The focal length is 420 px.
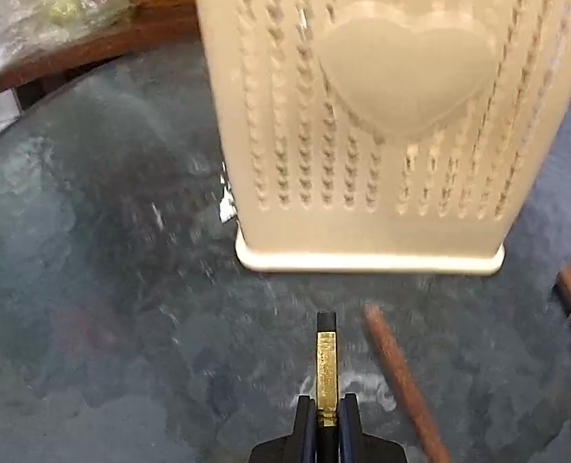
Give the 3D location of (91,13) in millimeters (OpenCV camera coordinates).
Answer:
(-346, -396, 617)

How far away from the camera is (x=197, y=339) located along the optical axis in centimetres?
17.4

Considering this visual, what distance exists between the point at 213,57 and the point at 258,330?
11.1 centimetres

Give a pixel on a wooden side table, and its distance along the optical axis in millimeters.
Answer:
(91,44), 591 millimeters

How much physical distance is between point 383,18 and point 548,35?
0.182 feet

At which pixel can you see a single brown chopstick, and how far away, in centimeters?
[403, 380], 15.4 centimeters

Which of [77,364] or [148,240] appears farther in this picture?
[148,240]

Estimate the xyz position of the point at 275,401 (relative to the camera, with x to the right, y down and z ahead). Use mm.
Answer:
(-4, 65, 152)

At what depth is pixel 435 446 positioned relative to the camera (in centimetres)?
13.0

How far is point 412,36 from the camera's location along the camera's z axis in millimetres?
117

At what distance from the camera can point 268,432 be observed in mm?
142

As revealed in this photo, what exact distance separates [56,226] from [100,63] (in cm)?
53.0

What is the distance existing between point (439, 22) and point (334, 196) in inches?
3.20

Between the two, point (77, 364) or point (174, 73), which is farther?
point (174, 73)

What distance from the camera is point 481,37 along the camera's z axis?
11.3cm

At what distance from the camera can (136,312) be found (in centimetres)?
18.7

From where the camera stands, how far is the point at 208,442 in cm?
14.0

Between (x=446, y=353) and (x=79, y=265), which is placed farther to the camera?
(x=79, y=265)

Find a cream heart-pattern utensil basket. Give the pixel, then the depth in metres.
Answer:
(399,112), 0.138 metres

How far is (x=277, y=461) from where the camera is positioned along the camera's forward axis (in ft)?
0.280

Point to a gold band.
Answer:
(325, 373)
